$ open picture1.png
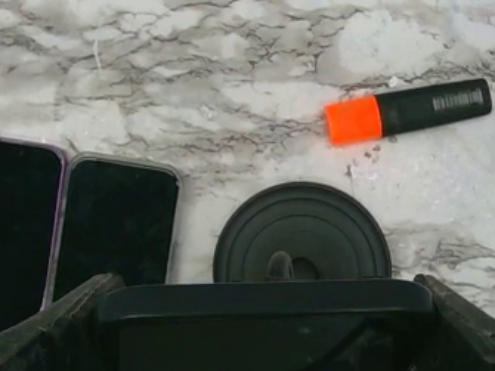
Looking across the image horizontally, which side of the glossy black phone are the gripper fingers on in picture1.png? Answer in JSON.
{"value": "right"}

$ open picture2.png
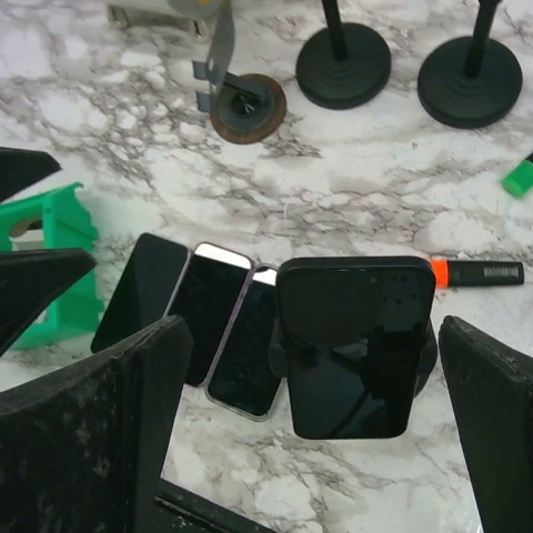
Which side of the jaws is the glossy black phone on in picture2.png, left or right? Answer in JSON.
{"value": "right"}

